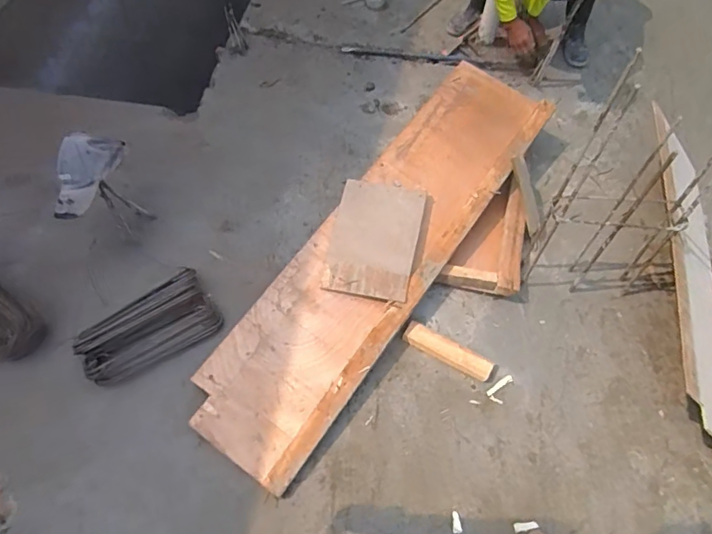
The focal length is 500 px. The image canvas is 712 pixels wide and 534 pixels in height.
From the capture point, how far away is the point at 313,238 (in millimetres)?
1641

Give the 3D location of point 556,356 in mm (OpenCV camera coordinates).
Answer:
(616, 275, 1525)

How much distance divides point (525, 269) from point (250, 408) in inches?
38.62

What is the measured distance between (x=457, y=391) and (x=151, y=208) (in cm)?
124.0

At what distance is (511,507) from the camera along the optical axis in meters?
1.309

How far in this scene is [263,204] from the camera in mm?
1840

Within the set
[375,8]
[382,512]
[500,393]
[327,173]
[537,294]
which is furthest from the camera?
[375,8]

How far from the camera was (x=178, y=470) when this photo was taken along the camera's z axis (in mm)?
1338

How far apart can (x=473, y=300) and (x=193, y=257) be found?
3.175 feet

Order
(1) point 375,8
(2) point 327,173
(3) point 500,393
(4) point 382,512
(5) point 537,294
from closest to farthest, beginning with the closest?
(4) point 382,512 → (3) point 500,393 → (5) point 537,294 → (2) point 327,173 → (1) point 375,8

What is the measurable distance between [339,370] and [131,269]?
2.678 feet

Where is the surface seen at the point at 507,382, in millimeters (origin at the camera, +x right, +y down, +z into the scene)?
(451, 344, 1485)

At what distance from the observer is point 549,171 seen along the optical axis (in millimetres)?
1968

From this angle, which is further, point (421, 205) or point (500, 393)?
point (421, 205)

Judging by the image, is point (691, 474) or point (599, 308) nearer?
point (691, 474)

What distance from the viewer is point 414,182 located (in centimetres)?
175.2

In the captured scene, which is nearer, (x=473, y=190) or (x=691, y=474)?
(x=691, y=474)

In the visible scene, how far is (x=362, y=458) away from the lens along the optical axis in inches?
53.94

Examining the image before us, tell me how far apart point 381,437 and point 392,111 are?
1.391 meters

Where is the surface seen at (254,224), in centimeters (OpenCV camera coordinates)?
(-36.0, -15.1, 180.6)

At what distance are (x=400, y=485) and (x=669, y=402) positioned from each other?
2.749 ft

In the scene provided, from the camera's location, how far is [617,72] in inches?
90.68

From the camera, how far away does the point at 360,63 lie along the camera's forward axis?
2.355m
